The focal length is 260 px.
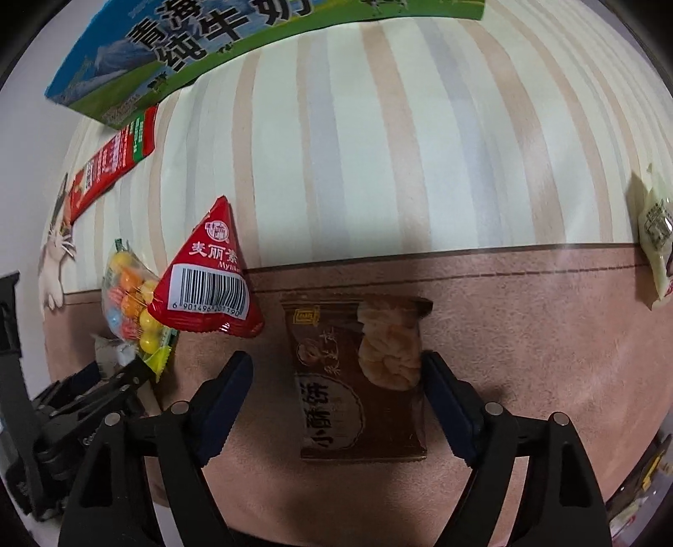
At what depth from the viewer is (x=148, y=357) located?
11.9 centimetres

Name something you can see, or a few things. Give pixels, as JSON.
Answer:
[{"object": "brown biscuit packet", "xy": [357, 378]}]

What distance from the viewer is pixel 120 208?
118mm

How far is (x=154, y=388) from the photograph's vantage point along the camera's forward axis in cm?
13.5

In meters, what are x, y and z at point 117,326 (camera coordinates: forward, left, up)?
(0.115, 0.133, -0.025)

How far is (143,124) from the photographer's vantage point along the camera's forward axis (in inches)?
4.55

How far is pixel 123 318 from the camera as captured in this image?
11.6 cm

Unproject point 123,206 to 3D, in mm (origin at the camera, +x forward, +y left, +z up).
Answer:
(118, 135, 50)

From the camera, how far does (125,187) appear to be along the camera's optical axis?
11.6 cm

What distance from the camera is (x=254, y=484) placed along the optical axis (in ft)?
0.403

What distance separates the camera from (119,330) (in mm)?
116
